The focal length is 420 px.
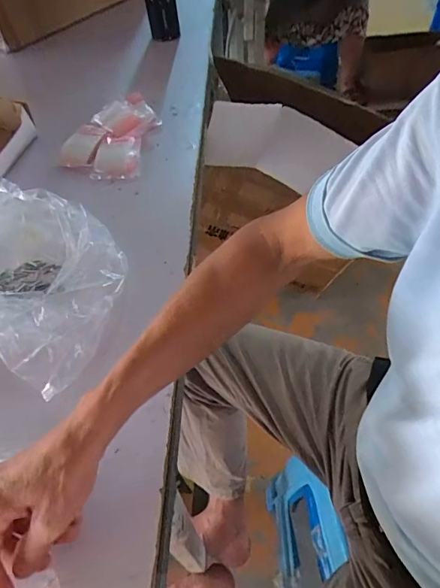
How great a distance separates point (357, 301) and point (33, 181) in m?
1.021

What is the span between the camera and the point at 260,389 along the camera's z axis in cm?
59.3

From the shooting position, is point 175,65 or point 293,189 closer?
point 175,65

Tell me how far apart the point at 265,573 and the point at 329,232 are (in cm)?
95.4

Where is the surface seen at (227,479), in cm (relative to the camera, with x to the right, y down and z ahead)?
(1.3, 34.5, 78.9)

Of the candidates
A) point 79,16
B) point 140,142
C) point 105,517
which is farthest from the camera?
point 79,16

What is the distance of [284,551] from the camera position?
82.6 cm

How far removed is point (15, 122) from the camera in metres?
0.757

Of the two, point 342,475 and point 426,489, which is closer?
point 426,489

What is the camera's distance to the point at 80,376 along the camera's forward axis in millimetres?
461

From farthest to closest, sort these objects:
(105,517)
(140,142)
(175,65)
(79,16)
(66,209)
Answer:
(79,16)
(175,65)
(140,142)
(66,209)
(105,517)

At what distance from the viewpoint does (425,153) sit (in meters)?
0.279

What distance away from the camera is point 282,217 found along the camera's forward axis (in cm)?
39.0

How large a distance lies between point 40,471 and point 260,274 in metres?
0.236

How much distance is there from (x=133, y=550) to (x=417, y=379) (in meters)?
0.288

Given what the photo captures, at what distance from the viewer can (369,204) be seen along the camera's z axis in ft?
1.028

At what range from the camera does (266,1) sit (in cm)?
185.7

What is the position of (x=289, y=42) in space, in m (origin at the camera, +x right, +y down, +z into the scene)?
(0.357, -1.292, 2.180)

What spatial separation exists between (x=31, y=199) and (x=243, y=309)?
33.7cm

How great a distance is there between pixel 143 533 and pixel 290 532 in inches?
21.91

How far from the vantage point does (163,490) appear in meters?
0.388

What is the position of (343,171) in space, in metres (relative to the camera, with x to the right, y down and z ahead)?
(0.099, -0.097, 0.338)

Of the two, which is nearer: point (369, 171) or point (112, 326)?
point (369, 171)
